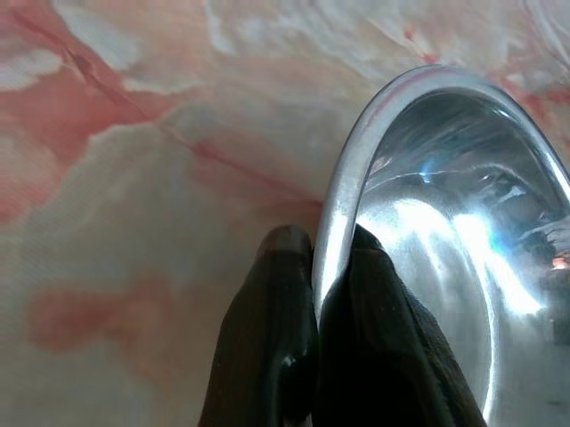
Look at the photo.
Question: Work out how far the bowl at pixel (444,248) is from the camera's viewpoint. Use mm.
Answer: Roughly 157 mm

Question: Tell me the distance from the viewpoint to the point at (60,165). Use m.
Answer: Roughly 0.127 m

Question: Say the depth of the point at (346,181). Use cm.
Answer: Roughly 7.5 cm

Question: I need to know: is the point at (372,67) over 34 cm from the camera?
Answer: No

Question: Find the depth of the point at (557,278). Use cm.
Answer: Roughly 15.8 cm

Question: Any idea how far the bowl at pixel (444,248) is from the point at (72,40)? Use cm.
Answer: Roughly 17.5 cm

